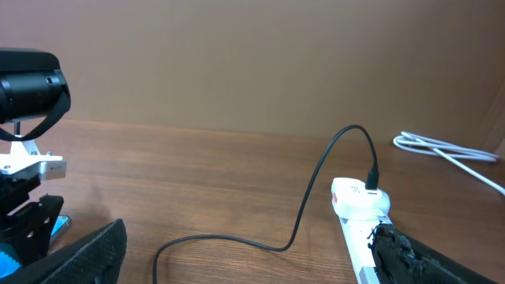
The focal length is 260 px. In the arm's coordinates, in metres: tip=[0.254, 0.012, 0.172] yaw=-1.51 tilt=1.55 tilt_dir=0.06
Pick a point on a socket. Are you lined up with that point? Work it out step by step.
Socket: at (359, 200)
Going straight down, the gripper lands: below the image
Error right in the image ≈ 0.149 m
Error up in the image ≈ 0.196 m
Image right, in the arm's axes = (cos(yaw), sin(yaw)) = (cos(-1.51), sin(-1.51)) = (0.061, -0.998)
Image up, in the arm's axes = (-sin(yaw), cos(yaw)) = (0.998, 0.061)
Move = error right * image right + error up * image up = 0.149 * (0.061, -0.998) + 0.196 * (0.998, 0.061) = (0.205, -0.137) m
New position = tip + move = (0.254, 0.012) + (0.205, -0.137) = (0.459, -0.125) m
Length of the move = sqrt(0.205^2 + (-0.137)^2) = 0.247 m
Lined up (within 0.02 m)? 0.247 >= 0.02, so no
